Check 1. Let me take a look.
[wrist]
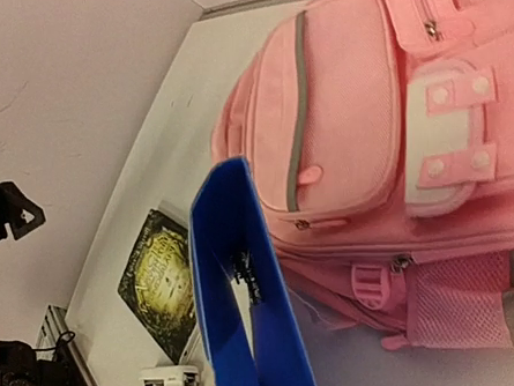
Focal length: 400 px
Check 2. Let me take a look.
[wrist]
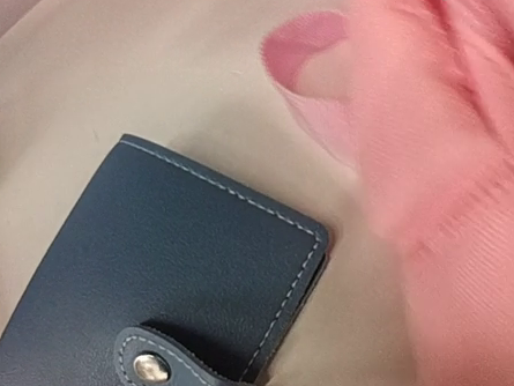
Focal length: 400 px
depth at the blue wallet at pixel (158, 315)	10 cm.
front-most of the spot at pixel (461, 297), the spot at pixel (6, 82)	The spot at pixel (461, 297).
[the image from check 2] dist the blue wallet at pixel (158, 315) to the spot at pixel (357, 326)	5 cm.
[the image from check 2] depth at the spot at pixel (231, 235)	10 cm.
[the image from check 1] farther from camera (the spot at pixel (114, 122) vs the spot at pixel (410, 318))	The spot at pixel (114, 122).
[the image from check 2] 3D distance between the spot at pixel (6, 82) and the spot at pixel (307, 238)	23 cm.
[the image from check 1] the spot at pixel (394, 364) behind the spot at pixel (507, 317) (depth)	9 cm.
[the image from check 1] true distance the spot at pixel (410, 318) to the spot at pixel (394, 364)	5 cm.
